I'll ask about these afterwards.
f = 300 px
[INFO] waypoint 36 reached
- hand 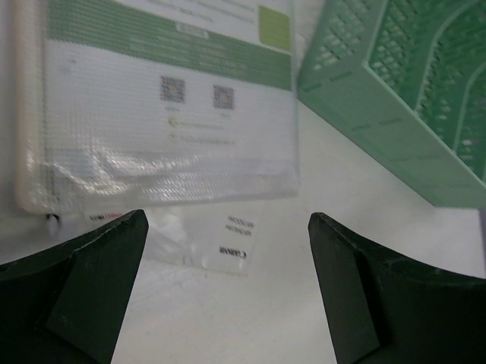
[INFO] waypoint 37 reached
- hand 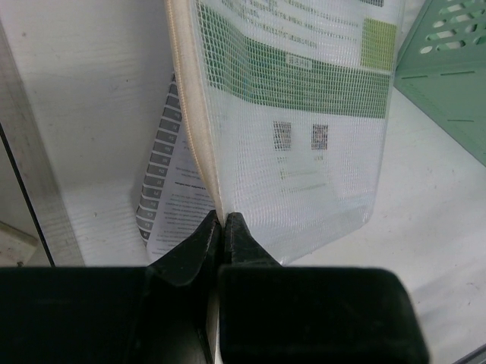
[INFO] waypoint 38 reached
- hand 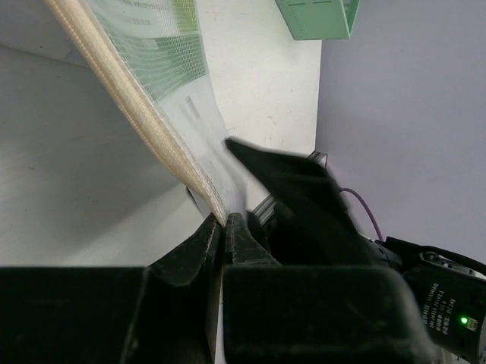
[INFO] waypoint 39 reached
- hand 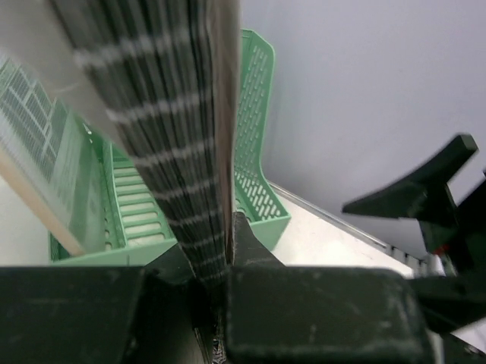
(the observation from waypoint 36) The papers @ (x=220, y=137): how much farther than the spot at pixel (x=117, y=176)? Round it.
5 centimeters.
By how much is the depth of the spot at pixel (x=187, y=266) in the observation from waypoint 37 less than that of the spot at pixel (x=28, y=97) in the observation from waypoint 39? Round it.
21 centimeters.
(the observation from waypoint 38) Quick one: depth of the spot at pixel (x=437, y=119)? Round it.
62 centimeters.
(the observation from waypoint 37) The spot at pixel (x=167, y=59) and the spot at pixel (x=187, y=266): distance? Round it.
16 centimeters.
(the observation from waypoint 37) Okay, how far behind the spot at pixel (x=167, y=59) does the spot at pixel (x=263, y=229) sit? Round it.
4 centimeters.
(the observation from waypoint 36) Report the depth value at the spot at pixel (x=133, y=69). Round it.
22 centimeters.
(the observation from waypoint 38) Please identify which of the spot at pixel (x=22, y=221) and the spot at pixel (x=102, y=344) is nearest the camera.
The spot at pixel (x=102, y=344).
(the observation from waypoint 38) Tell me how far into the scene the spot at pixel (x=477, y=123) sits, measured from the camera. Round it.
58 centimeters.
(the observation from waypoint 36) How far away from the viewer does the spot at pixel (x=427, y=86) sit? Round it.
39 centimeters.
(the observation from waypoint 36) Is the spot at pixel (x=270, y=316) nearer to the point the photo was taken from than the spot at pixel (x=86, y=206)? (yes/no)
No.
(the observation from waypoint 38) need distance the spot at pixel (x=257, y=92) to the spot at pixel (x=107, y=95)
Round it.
24 centimeters.
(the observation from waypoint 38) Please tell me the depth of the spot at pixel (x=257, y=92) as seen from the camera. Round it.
43 centimeters.
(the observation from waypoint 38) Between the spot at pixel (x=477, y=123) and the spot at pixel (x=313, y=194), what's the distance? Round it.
58 centimeters.
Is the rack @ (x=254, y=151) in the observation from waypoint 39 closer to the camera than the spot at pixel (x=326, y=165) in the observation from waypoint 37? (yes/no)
No.
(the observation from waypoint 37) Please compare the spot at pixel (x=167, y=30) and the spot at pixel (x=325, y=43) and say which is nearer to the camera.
The spot at pixel (x=167, y=30).
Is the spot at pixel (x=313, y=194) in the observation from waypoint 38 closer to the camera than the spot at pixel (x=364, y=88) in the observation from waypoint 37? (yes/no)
Yes.
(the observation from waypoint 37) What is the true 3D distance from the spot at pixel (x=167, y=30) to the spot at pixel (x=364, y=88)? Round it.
17 centimeters.
